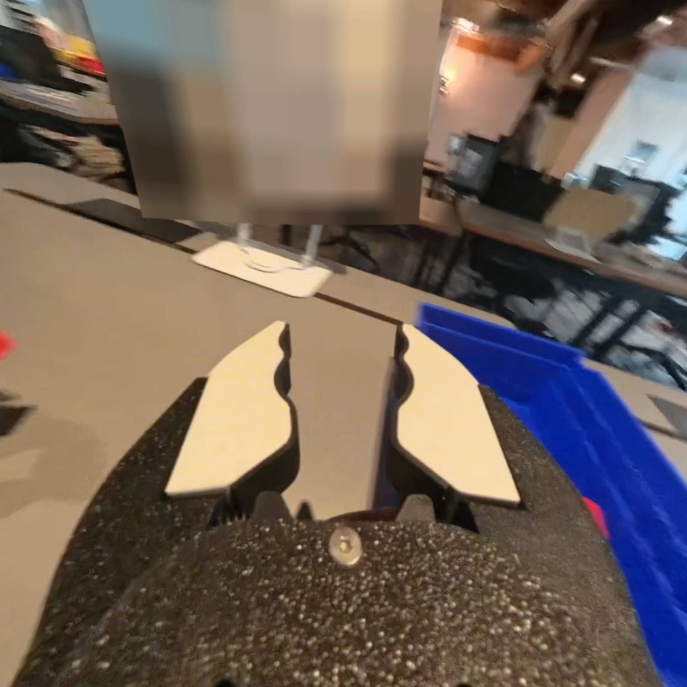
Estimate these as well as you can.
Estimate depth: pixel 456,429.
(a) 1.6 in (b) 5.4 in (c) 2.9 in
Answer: c
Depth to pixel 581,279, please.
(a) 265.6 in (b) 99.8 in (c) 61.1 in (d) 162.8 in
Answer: c
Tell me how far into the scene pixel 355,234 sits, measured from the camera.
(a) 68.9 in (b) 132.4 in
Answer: b
